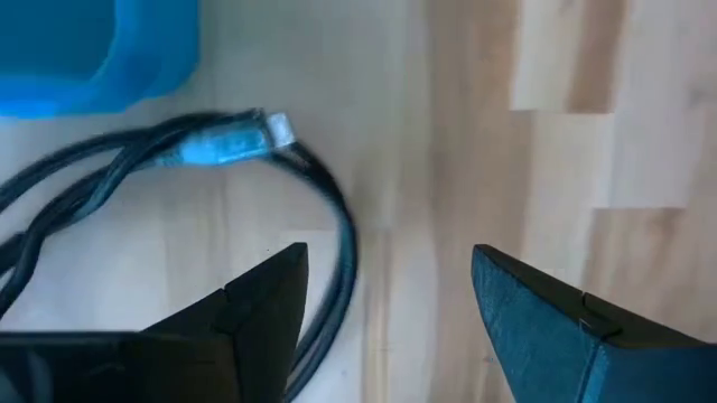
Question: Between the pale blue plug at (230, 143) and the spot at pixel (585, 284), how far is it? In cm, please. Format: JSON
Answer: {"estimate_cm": 16.5}

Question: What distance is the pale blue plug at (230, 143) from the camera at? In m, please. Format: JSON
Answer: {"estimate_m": 0.114}

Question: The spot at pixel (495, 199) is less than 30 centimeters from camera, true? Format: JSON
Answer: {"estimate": true}

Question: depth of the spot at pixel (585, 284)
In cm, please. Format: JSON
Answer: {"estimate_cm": 16.7}

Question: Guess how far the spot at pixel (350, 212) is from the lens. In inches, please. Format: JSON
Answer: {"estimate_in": 5.8}

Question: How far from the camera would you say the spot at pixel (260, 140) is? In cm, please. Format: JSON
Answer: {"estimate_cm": 11.3}

